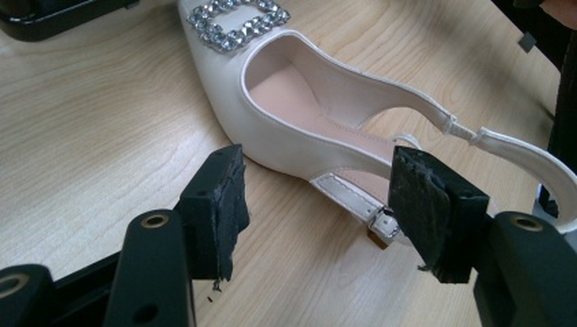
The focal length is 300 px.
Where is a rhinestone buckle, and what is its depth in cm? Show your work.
Pixel: (225, 41)
Edges: (193, 26), (275, 26)
Span in pixels = 275 − 193 = 82 px
Real span ≈ 4.7 cm
Depth = focal length × real span ÷ span in pixels = 300 × 4.7 ÷ 82 = 17.2 cm
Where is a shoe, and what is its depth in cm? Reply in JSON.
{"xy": [295, 101], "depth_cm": 21.0}
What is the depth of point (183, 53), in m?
0.20
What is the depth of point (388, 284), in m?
0.20
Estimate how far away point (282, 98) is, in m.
0.21
